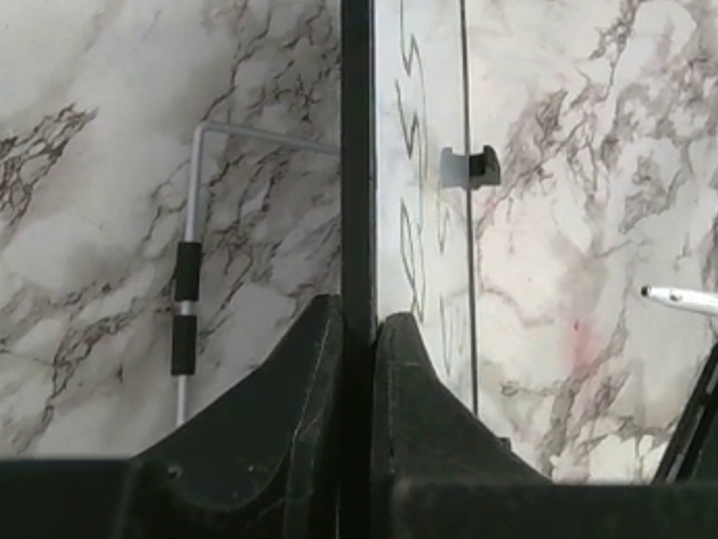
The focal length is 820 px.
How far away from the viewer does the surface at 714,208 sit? Its depth is about 59.6 cm.
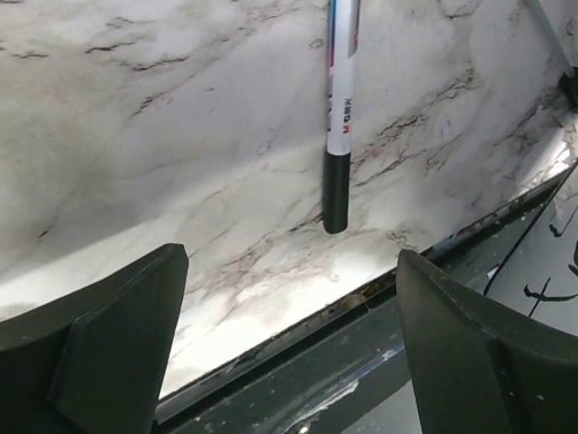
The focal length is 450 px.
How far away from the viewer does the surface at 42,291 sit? Its depth is about 15.7 cm.
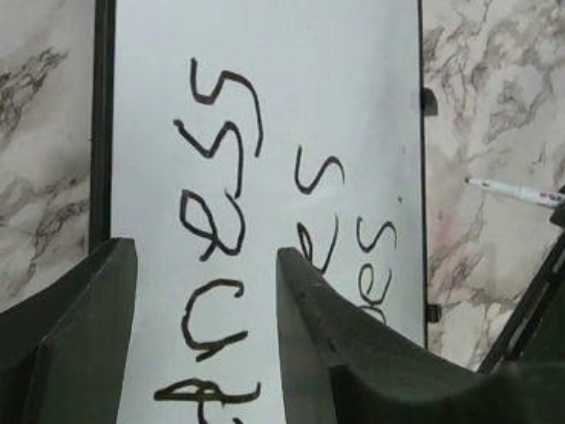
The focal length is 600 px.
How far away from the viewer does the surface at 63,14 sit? Its depth is about 34.7 cm.
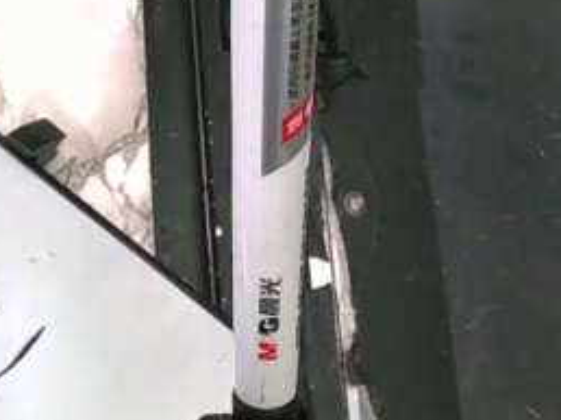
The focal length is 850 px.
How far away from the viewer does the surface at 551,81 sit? Its depth is about 52.2 cm.
